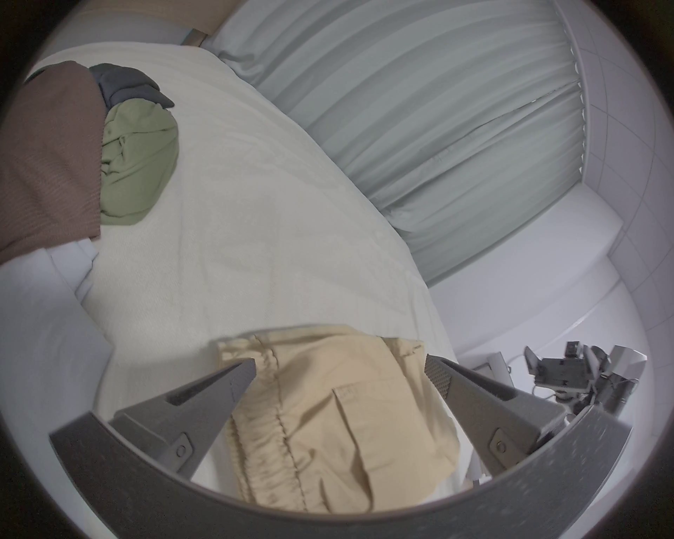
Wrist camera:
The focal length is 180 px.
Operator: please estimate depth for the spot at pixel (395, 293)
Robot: Around 493 mm.
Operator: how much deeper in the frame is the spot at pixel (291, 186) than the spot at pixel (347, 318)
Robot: 78 mm farther.
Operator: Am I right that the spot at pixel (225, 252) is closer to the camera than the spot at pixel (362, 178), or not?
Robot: yes
